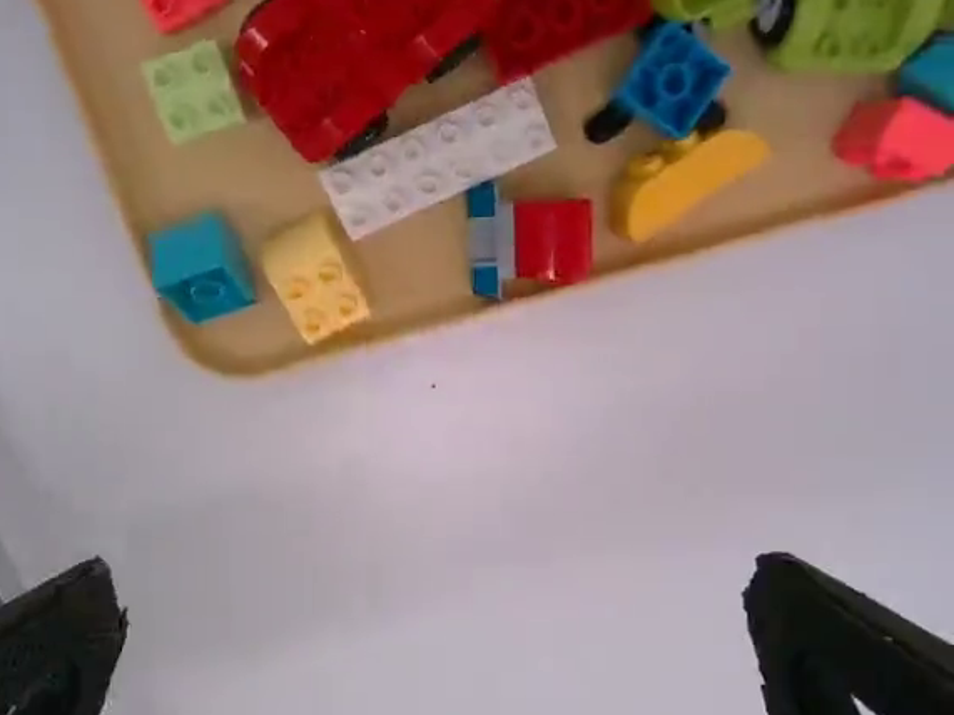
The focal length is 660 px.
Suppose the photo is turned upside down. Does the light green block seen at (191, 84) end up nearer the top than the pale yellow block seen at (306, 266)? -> no
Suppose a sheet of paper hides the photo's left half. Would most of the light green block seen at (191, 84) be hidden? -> yes
